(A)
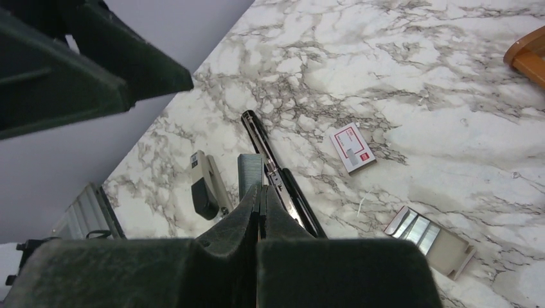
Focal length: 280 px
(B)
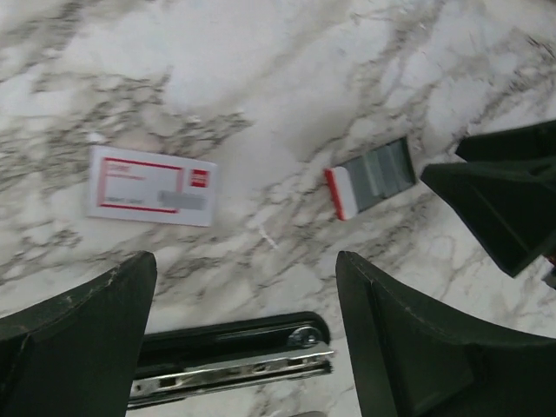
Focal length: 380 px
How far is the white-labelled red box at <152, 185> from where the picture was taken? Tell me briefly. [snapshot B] 0.209 metres, roughly.
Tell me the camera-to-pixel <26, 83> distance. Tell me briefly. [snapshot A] 0.127 metres.
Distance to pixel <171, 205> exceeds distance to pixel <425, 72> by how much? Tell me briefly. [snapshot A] My estimate is 0.128 metres.
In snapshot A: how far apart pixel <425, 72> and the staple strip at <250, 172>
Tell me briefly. It's about 0.349 metres.
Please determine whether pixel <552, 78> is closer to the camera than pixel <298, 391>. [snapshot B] no
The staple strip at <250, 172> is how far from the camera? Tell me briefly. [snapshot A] Close to 0.148 metres.
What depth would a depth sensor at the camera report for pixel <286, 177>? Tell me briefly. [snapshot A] About 0.397 metres from the camera.
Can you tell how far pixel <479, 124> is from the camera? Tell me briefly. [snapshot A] Roughly 0.321 metres from the viewpoint.
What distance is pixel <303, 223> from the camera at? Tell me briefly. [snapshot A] Pixel <303, 223> sits about 0.352 metres away.
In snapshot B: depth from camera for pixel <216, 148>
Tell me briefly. About 0.231 metres from the camera.
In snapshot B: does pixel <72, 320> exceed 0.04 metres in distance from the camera yes
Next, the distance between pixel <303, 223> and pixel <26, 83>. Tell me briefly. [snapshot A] Somewhere around 0.297 metres.
